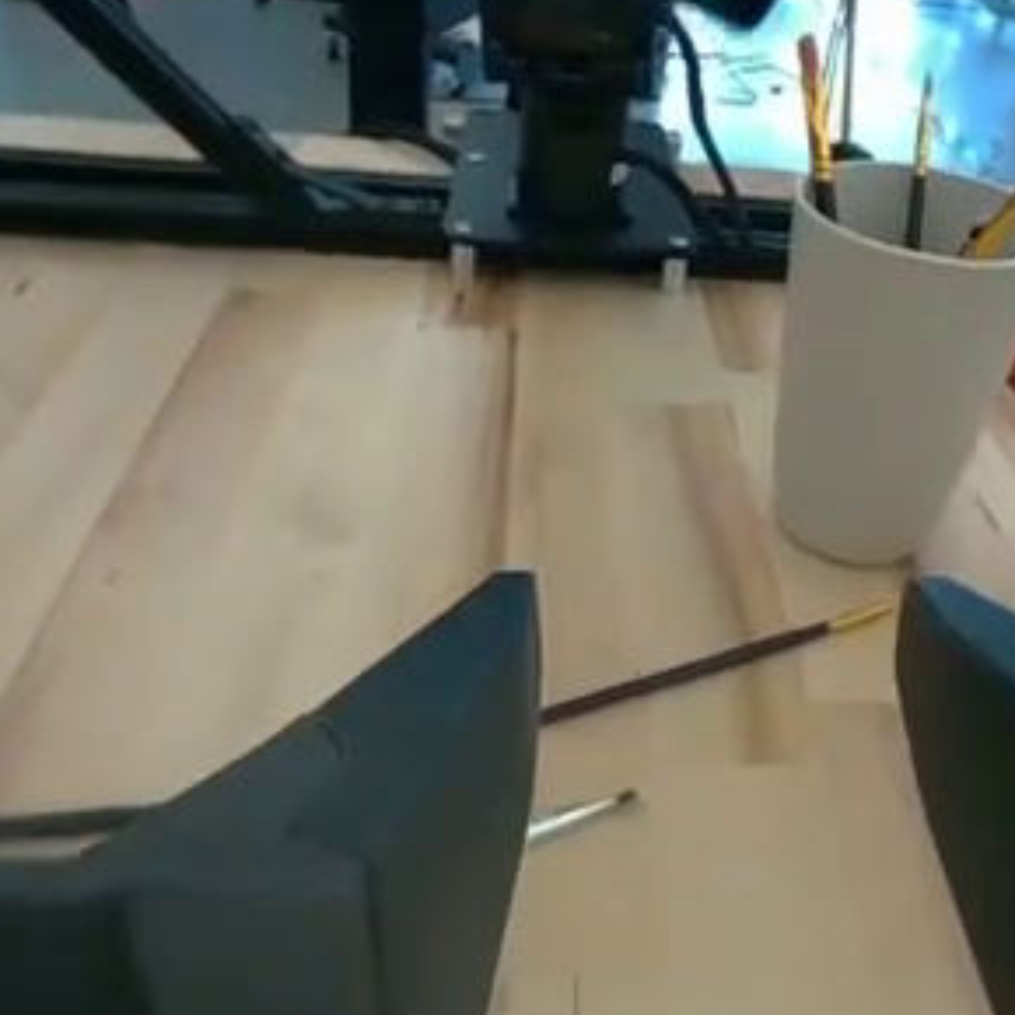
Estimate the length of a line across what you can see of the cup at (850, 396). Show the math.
True size ≈ 13.5 cm
Edges: (788, 532), (952, 176)
Size in pixels = √((952 − 788)² + (532 − 176)²) = 392 px
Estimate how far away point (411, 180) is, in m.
0.62
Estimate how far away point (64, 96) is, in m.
2.82
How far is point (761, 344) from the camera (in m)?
0.54
